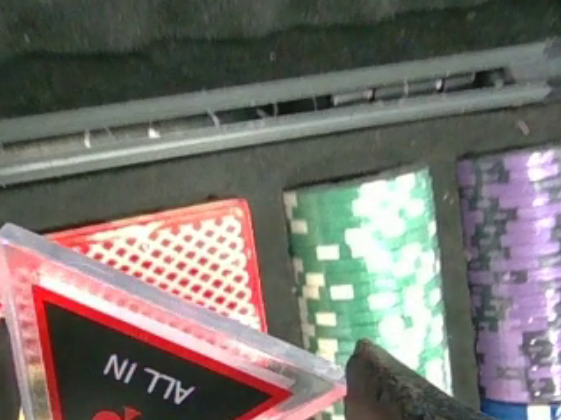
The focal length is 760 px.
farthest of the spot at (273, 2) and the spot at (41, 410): The spot at (273, 2)
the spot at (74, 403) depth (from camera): 5.4 inches
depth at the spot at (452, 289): 8.4 inches
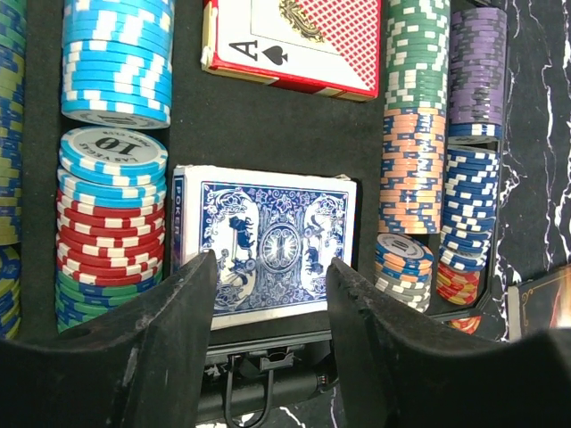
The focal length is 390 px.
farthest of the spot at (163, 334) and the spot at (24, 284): The spot at (24, 284)
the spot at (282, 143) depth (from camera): 7.2 inches
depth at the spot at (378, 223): 8.4 inches
